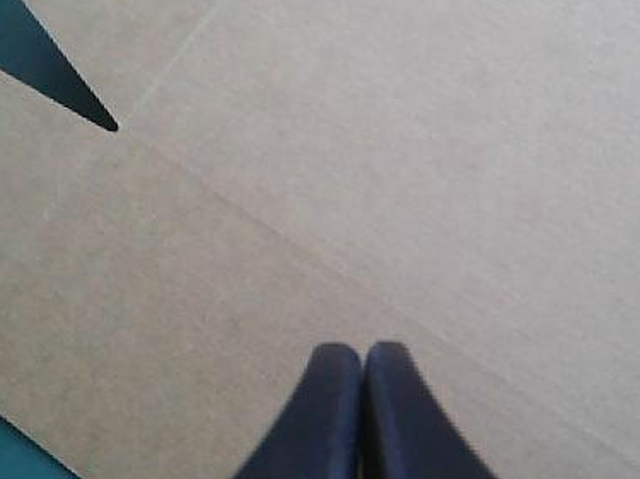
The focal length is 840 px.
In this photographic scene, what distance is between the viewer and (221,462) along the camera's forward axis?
282mm

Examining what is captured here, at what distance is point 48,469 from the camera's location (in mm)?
281

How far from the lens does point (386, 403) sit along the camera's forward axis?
10.0 cm

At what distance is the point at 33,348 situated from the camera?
303mm

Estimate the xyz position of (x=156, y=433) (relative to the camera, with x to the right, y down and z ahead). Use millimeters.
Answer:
(-54, 64, 288)

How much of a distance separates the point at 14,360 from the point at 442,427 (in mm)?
239

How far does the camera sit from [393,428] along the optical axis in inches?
3.72

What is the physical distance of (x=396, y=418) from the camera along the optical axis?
3.80 inches

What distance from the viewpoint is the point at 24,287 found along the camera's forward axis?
311mm

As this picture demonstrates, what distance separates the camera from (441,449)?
90 mm

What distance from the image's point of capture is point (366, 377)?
107 millimetres

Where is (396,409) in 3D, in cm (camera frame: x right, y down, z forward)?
(0.9, 2.0, 9.9)

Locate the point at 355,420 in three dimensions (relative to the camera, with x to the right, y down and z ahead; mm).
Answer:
(4, 21, 98)
